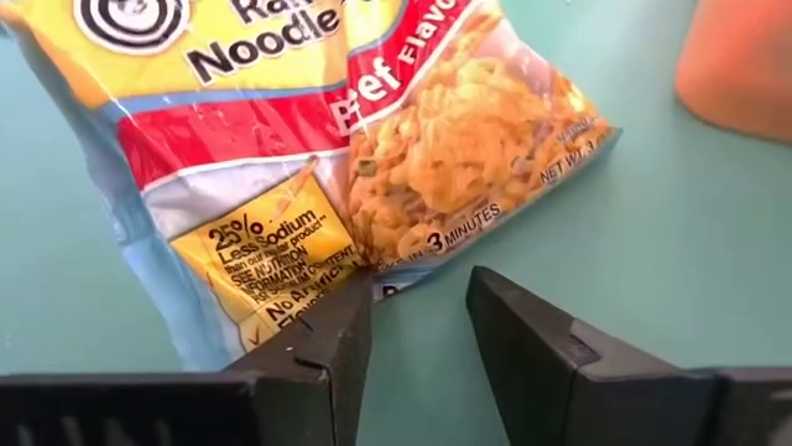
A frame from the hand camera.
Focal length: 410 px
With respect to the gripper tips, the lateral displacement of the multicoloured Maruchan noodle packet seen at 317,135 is 0.03 m left.
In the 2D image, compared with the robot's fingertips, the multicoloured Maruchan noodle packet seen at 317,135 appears higher.
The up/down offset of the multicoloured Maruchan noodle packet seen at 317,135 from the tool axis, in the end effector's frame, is 0.04 m up.
